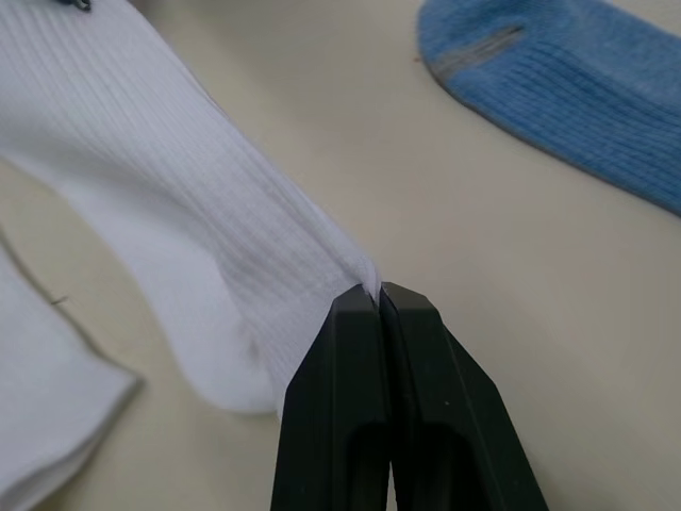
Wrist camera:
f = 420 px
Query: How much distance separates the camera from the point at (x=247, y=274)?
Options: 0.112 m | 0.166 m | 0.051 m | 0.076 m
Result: 0.112 m
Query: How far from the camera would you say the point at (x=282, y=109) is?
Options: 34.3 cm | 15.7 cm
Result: 15.7 cm
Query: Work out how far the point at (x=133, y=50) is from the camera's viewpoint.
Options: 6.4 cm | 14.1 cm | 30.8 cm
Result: 14.1 cm
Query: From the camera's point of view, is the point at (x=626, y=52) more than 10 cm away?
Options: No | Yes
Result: Yes
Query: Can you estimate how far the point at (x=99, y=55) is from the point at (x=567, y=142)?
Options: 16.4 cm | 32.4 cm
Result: 16.4 cm
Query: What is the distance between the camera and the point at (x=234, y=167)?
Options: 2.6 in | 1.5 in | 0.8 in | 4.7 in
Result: 4.7 in
